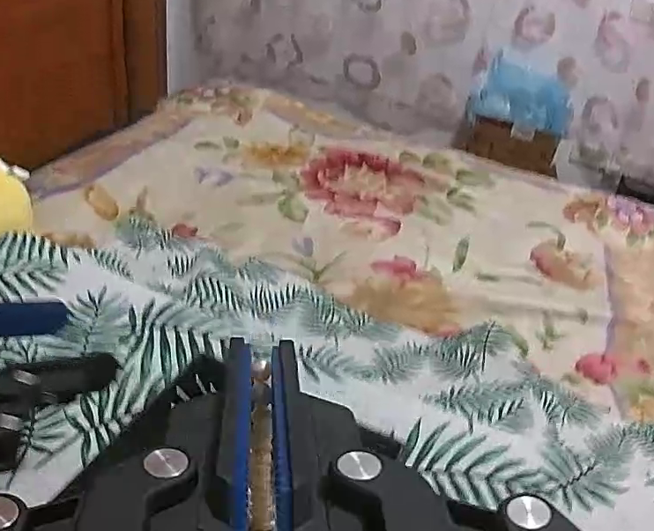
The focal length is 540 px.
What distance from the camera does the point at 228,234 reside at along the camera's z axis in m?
0.97

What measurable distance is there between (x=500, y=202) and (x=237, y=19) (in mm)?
1461

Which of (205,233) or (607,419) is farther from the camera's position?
(205,233)

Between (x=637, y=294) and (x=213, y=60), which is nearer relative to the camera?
(x=637, y=294)

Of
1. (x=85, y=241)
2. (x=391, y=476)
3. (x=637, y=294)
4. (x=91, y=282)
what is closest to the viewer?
(x=391, y=476)

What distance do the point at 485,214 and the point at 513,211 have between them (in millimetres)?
78

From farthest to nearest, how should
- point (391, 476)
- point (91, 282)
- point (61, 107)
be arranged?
point (61, 107) > point (91, 282) > point (391, 476)

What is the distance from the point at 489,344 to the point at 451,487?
463 mm

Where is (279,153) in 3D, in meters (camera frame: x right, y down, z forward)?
(-0.108, -0.260, 1.241)

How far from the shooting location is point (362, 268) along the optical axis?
93.6cm

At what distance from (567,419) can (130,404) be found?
1.919 feet

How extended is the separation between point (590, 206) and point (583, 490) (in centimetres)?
104.0

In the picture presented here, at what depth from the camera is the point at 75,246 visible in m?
0.82

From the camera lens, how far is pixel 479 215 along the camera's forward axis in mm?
1138

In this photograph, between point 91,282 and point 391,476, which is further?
point 91,282

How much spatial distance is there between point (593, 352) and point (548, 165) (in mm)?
1097

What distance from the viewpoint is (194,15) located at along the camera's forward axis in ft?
6.96

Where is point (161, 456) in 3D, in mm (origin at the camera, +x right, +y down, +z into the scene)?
(-25, 31, 80)

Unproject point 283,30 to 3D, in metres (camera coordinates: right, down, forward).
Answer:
(-0.161, -0.945, 2.040)

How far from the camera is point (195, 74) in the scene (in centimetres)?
228.3

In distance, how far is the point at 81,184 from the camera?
945 mm

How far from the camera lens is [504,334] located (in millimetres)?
761

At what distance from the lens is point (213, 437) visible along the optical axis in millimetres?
89
